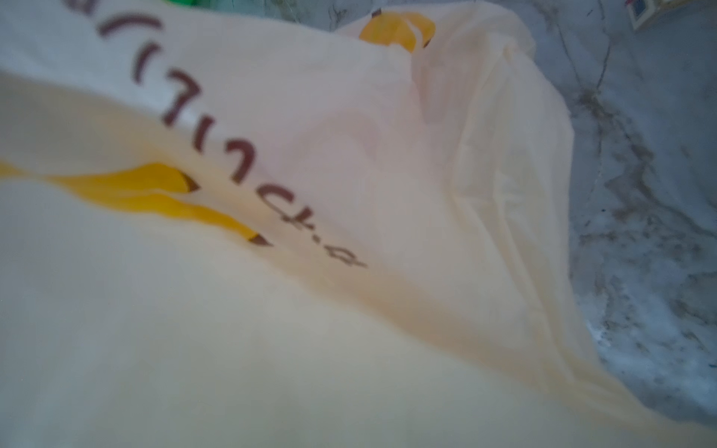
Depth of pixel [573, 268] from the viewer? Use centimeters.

Its depth is about 17.5 cm.

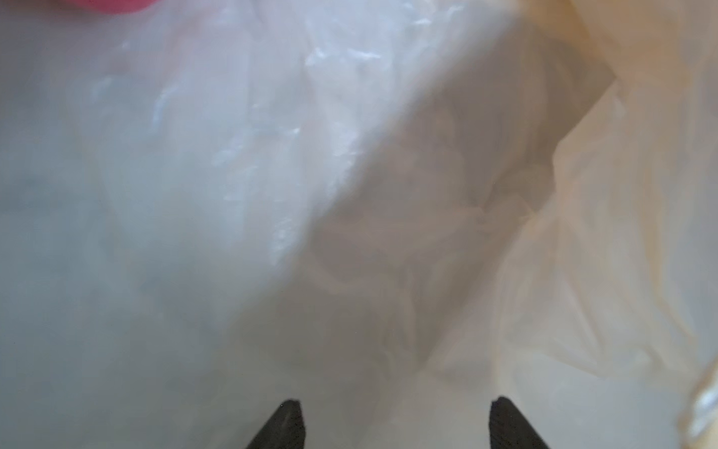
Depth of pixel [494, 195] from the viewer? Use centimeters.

Its depth is about 12.2 cm.

